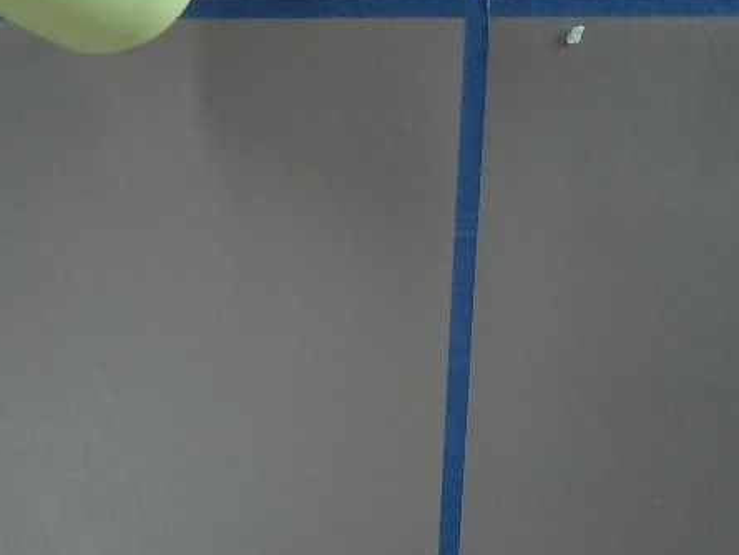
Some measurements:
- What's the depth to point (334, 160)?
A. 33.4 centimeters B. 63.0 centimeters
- A.
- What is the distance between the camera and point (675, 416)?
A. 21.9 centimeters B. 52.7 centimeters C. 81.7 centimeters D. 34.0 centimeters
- D.
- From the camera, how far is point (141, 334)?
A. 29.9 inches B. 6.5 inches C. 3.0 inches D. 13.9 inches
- D.
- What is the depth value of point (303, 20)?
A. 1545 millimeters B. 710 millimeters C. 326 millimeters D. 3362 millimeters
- C.
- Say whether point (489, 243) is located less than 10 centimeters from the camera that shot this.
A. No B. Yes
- A.
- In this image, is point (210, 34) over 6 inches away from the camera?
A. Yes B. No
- A.
